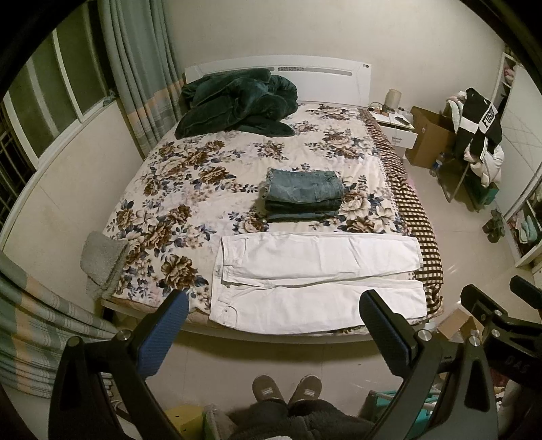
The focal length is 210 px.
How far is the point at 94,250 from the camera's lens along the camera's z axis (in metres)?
0.653

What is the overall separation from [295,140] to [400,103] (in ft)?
4.519

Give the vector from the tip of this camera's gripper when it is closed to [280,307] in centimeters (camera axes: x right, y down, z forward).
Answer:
(3.1, 20.5, 47.4)

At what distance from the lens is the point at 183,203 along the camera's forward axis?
862mm

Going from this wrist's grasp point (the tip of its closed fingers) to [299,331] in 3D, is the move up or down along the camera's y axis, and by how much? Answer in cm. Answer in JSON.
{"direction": "down", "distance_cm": 26.8}

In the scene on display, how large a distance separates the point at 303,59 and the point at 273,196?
1.415 m

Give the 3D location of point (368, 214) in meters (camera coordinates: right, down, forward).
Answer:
(0.384, -0.056, 0.754)

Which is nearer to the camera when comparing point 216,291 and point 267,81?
point 216,291

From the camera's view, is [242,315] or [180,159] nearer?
[242,315]

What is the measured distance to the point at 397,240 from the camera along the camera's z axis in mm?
673

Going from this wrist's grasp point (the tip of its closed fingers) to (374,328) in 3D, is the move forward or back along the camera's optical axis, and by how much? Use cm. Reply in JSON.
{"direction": "back", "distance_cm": 3.2}

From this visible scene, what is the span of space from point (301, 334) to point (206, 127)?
4.093 feet

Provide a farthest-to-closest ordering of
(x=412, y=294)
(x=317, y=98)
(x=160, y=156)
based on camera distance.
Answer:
(x=317, y=98) > (x=160, y=156) > (x=412, y=294)

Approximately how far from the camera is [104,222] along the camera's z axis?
41.52 inches

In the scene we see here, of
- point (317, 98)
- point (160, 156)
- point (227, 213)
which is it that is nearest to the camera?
point (227, 213)

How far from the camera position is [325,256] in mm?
669

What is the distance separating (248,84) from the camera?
1.041m

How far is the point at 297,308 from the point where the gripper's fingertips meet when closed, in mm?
519

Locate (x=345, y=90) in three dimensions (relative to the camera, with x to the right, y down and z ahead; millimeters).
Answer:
(641, -1196, 1425)

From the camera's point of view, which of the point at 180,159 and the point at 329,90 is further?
the point at 329,90

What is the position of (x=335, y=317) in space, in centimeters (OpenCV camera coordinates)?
(19.7, 26.8, 57.4)

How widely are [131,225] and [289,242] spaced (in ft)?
2.325

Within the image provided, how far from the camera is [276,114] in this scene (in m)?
1.134

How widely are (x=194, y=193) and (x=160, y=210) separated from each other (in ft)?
0.580

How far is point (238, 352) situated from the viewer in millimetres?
858

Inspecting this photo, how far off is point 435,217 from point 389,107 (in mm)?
1085

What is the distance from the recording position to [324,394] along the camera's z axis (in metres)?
0.719
